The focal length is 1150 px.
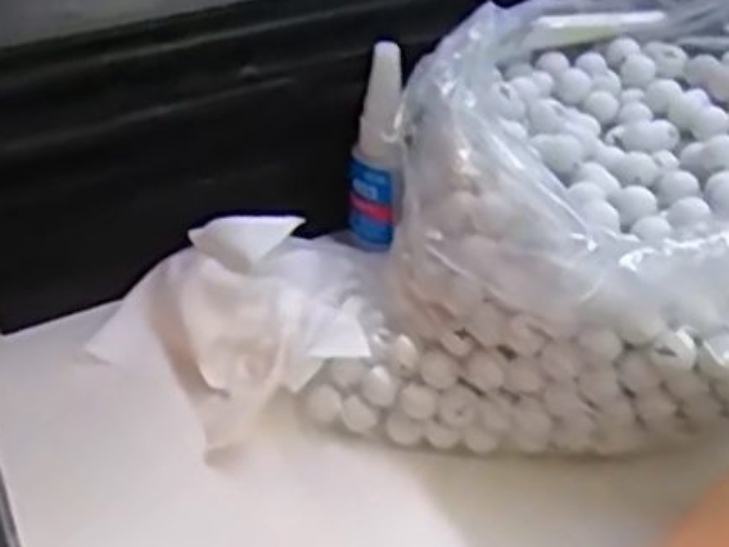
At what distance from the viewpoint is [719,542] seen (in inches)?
12.99

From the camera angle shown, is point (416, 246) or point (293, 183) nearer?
point (416, 246)

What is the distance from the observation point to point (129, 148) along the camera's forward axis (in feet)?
1.81

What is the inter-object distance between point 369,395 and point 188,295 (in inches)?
4.05

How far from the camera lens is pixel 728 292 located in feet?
1.33

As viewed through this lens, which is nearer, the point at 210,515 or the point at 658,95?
the point at 210,515

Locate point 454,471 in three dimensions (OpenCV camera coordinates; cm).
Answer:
(3.8, 8.4, 48.6)

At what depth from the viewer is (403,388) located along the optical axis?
0.47 m

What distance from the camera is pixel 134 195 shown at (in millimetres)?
566

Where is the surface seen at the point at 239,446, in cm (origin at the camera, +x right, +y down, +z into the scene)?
(-5.4, 7.4, 49.4)

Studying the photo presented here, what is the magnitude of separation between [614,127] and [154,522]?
270 millimetres

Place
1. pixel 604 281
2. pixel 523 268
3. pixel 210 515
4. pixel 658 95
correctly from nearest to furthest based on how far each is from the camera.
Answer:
1. pixel 604 281
2. pixel 523 268
3. pixel 210 515
4. pixel 658 95

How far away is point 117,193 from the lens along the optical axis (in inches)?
22.11

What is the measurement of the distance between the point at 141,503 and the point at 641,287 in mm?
231

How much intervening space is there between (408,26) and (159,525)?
27.2 cm

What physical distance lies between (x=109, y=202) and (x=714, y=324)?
29.5 cm

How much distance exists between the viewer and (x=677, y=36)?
1.835 feet

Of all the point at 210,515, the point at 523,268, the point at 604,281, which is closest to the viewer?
the point at 604,281

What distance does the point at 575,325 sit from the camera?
0.42m

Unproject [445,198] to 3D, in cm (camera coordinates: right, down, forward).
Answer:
(3.3, -3.0, 46.8)

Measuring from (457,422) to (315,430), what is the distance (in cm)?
6.9

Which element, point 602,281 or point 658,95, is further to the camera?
point 658,95

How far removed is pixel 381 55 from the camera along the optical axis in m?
0.56
